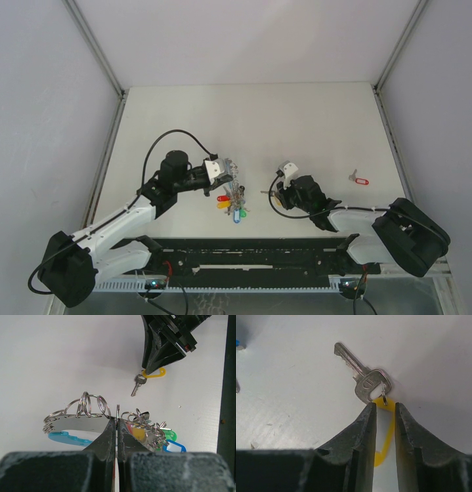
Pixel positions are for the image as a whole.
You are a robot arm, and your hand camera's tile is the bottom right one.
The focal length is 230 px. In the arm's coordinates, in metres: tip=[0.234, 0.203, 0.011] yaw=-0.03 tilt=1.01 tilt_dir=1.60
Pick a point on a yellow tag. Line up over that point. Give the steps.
Yellow tag: pixel (385, 404)
Going straight down, the gripper lands at: (386, 407)
Offset right in the picture ~ 0.000 m
Offset up in the picture ~ 0.002 m
Picture right, in the arm's axes = (cos(yaw), sin(yaw)) = (cos(-0.03), sin(-0.03)) = (1.000, -0.030)
Picture up, in the arm's axes = (-sin(yaw), cos(yaw)) = (0.030, 1.000)
Move = offset right * picture right + offset up * picture up = 0.000 * (1.000, -0.030) + 0.002 * (0.030, 1.000) = (0.000, 0.002) m
New position = tip + move = (0.234, 0.203) + (0.000, 0.002) = (0.234, 0.205) m
Distance to move = sqrt(0.000**2 + 0.002**2) = 0.002 m
Lined up before moving (within 0.02 m)? 0.002 < 0.02, so yes
